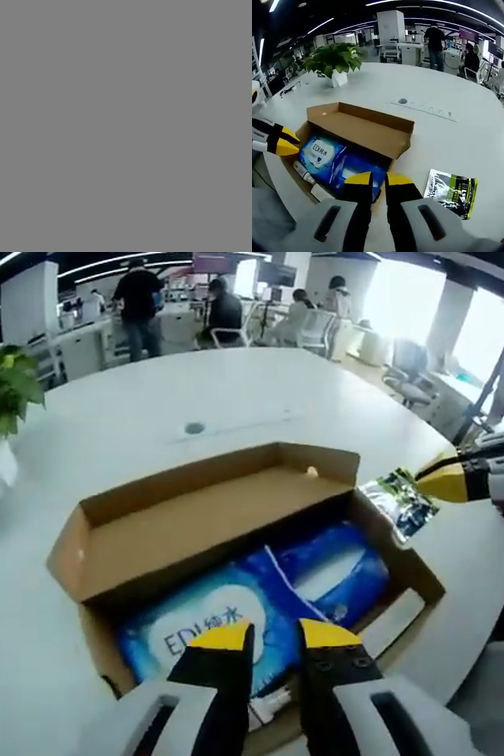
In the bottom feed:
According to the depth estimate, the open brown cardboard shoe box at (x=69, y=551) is 17.6 centimetres from the camera.
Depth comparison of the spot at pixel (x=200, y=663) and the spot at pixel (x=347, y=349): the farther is the spot at pixel (x=347, y=349).
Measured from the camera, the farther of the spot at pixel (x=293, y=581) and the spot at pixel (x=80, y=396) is the spot at pixel (x=80, y=396).
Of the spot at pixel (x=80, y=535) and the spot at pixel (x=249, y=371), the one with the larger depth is the spot at pixel (x=249, y=371).
